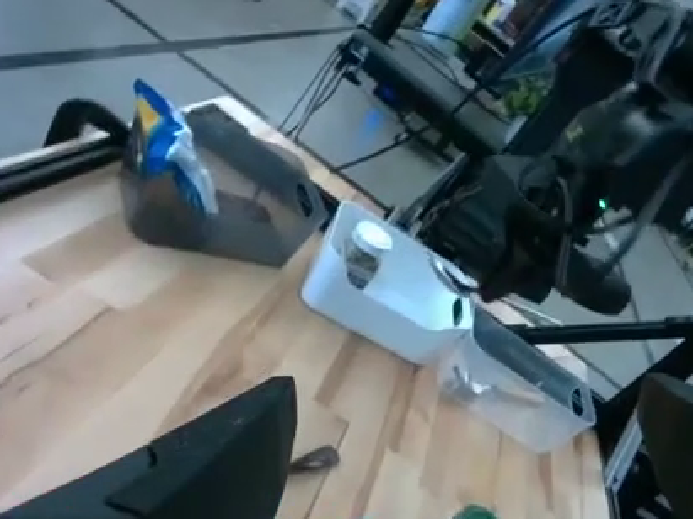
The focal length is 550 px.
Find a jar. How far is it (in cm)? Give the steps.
Location: (370, 243)
Opposite edges: (349, 277), (378, 226)
Span in the image = √((378 - 349)² + (277 - 226)²) = 59 px
Physical span ≈ 6.4 cm
Distance = focal length · physical span / span in the image = 550 · 6.4 / 59 = 59.7 cm
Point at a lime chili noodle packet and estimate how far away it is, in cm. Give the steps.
Location: (167, 154)
Opposite edges: (135, 80), (186, 202)
Span in the image = √((186 - 135)² + (202 - 80)²) = 132 px
Physical span ≈ 12.2 cm
Distance = focal length · physical span / span in the image = 550 · 12.2 / 132 = 50.8 cm
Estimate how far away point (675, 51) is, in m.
0.392
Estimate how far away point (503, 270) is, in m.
0.488
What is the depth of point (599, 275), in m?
0.408
